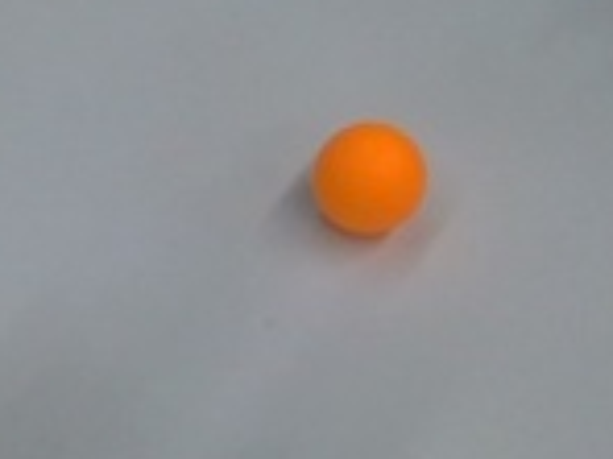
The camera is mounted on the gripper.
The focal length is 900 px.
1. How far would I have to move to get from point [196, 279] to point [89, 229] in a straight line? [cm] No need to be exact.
~5 cm.
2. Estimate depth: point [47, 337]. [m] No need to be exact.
~0.33 m.
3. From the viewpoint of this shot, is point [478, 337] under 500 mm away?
Yep.
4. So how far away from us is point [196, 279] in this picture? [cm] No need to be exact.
~34 cm.
